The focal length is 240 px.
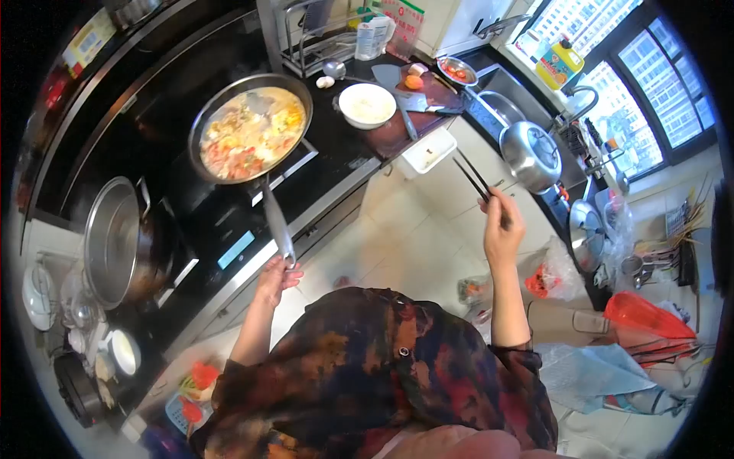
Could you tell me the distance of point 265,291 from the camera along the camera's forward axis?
0.428 m

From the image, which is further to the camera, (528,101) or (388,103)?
(528,101)

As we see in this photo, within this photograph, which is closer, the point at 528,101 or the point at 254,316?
the point at 254,316

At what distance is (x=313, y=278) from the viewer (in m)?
1.246

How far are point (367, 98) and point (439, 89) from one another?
0.295m

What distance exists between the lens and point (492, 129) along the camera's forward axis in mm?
700

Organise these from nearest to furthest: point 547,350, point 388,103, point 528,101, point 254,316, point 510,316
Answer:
point 510,316
point 254,316
point 388,103
point 547,350
point 528,101

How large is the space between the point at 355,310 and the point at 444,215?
3.944 feet

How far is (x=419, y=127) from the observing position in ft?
2.028

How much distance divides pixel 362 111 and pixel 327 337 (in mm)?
545

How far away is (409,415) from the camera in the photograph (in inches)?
6.74

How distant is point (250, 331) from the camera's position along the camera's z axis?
38.3 centimetres

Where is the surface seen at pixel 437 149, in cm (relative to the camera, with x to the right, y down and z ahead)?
(24.5, -32.6, 79.9)

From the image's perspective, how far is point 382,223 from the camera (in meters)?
1.341

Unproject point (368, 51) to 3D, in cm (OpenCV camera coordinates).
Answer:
(-0.6, -67.5, 65.3)

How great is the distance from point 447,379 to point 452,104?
765mm

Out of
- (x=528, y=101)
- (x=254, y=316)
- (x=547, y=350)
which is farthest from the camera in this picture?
(x=528, y=101)

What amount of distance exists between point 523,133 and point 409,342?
0.778 metres

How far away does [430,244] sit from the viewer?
135.6 cm

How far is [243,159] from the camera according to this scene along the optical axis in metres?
0.471

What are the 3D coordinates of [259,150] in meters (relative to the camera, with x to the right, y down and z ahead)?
(-0.258, -0.206, 0.479)

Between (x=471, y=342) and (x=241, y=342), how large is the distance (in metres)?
0.397
